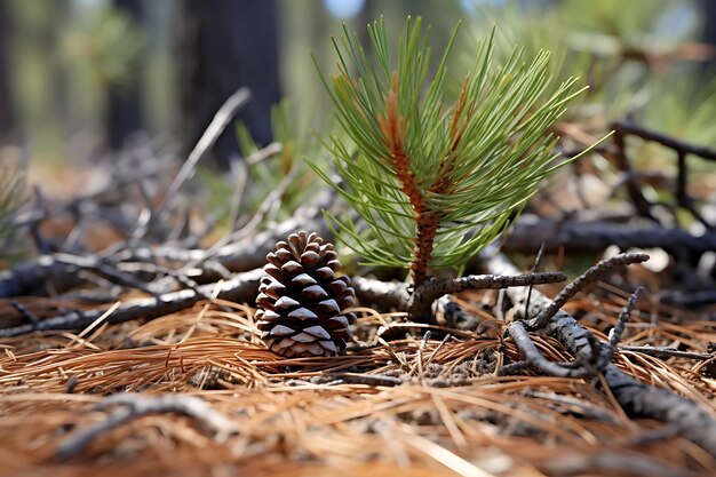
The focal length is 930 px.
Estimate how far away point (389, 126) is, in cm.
43.4
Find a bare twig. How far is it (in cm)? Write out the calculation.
Pixel: (142, 410)
Endpoints: (57, 446), (224, 416)
Span in the image = √((224 - 57)² + (446 - 416)²) = 170 px
Real span ≈ 6.7 cm
Distance = focal length · real span / span in the image = 930 · 6.7 / 170 = 36.7 cm
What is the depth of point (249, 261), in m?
0.61
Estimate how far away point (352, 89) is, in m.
0.44
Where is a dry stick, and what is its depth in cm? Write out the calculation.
Pixel: (440, 288)
Endpoints: (358, 297), (564, 277)
Span in the image = √((564 - 358)² + (297 - 277)²) = 207 px
Real span ≈ 11.0 cm
Distance = focal length · real span / span in the image = 930 · 11.0 / 207 = 49.4 cm
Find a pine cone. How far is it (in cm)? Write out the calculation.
Pixel: (304, 299)
Endpoints: (300, 232), (307, 355)
Span in the image = √((307 - 300)² + (355 - 232)²) = 123 px
Real span ≈ 6.4 cm
Distance = focal length · real span / span in the image = 930 · 6.4 / 123 = 48.4 cm
